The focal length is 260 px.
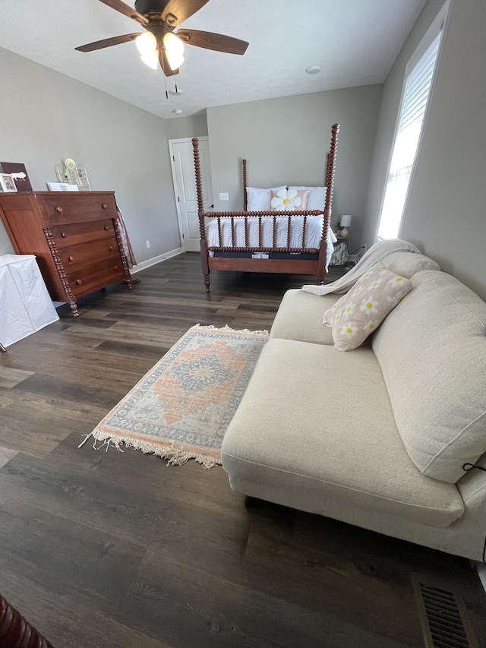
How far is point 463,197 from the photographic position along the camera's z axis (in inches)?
51.1

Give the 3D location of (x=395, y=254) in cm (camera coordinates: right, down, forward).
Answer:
(95, -43, 163)

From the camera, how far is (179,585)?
849 mm

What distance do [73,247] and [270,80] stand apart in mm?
3232

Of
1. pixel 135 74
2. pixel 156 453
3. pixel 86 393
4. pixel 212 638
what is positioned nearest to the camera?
pixel 212 638

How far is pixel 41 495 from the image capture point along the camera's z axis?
112 centimetres

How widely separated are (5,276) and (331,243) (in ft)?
10.7

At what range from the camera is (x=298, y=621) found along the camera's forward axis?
2.52 feet

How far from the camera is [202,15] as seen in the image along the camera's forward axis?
2090mm

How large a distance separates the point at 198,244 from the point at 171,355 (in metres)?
4.15

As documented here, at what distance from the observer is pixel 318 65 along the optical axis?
303 centimetres

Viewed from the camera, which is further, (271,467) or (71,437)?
(71,437)

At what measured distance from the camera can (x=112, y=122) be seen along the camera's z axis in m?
3.67

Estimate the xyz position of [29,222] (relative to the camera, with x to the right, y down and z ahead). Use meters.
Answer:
(-2.03, -0.96, 2.49)

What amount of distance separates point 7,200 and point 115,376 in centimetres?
210

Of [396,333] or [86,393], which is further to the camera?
[86,393]

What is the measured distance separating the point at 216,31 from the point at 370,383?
3207 millimetres

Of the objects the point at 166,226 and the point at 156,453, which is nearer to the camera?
the point at 156,453

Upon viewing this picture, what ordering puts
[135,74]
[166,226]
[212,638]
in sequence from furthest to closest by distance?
[166,226] → [135,74] → [212,638]

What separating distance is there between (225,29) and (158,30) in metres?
0.96

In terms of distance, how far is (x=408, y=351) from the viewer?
0.94m

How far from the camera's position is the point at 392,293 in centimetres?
122

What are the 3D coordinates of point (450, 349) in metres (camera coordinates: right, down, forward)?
(0.61, 0.08, 0.77)
